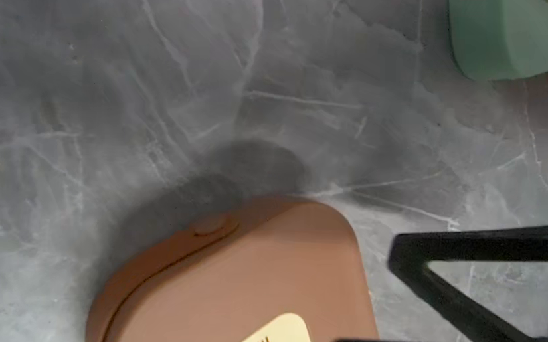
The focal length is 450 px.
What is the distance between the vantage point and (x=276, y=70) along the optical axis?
0.605 feet

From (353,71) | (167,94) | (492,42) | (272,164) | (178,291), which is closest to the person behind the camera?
(178,291)

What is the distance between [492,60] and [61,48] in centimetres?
20.3

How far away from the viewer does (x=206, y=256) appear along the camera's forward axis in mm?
142

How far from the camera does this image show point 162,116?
15.8cm

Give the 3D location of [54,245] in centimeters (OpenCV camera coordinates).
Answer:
(-7.3, 2.3, 14.1)

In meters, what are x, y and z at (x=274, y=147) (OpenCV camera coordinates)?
(-0.001, -0.009, 0.187)

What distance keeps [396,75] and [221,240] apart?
0.13 meters

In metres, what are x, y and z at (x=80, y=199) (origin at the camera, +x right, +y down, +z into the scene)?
(-0.066, 0.009, 0.145)

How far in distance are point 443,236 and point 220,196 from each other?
87 millimetres

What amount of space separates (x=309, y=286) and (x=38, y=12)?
0.413 ft

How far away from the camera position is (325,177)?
20.5 cm

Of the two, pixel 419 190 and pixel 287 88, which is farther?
pixel 419 190

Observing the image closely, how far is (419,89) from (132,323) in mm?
176

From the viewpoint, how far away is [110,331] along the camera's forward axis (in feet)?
0.44

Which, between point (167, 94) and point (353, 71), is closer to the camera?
point (167, 94)

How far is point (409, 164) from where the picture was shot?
23.6cm

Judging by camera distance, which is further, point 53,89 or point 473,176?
point 473,176

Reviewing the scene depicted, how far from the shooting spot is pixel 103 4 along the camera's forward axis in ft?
0.47

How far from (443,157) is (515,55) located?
5.8 centimetres

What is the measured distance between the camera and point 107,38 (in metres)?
0.14

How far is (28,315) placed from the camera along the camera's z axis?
0.455ft

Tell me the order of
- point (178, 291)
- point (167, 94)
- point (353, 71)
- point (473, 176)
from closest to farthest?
point (178, 291), point (167, 94), point (353, 71), point (473, 176)
